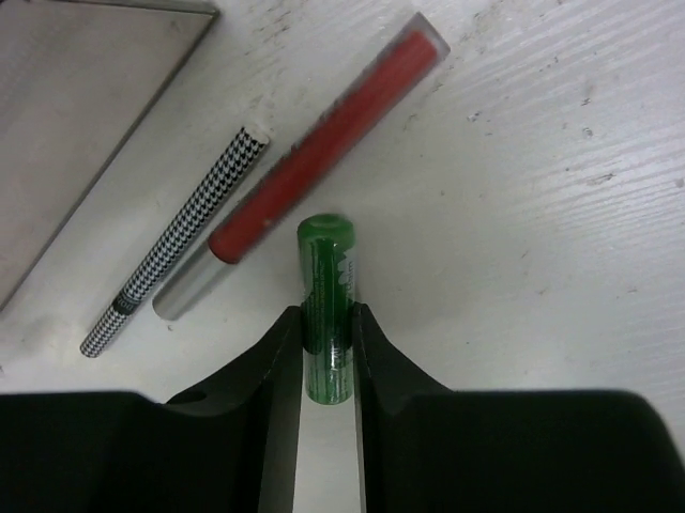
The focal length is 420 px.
In the image, should the green tube at (324, 234) move up or down to reach the houndstooth pencil at (246, 146)?
up

Which direction should the gripper move sideways to line up with the houndstooth pencil at (246, 146)?
left

